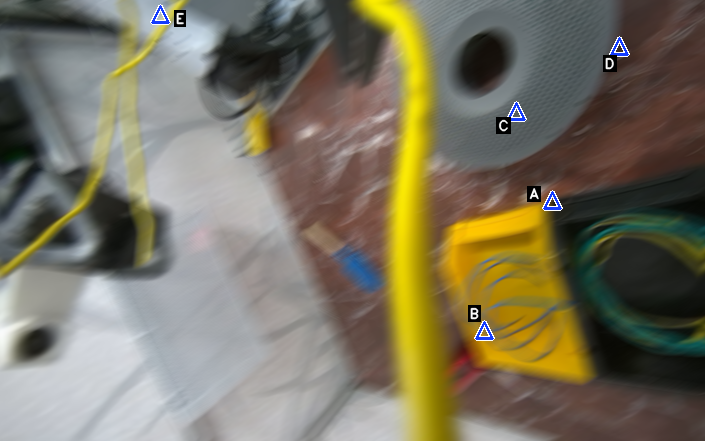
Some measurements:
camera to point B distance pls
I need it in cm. ~37.0 cm
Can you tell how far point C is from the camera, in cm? ~26.1 cm
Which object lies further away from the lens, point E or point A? point E
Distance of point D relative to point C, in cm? ~10.5 cm
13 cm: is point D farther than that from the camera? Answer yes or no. yes
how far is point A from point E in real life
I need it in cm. ~56.5 cm
